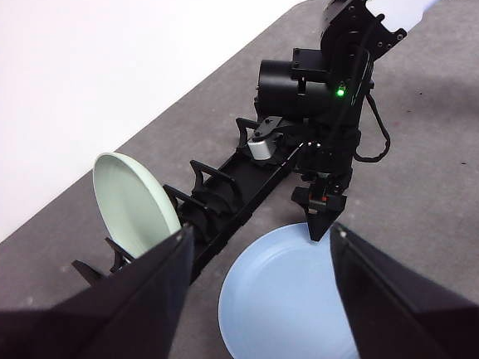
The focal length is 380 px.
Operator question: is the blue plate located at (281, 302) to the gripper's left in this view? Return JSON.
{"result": false}
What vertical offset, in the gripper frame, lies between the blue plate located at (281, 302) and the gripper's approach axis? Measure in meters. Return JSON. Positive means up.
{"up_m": -0.251}
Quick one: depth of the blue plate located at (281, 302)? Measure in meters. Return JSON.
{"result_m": 0.460}
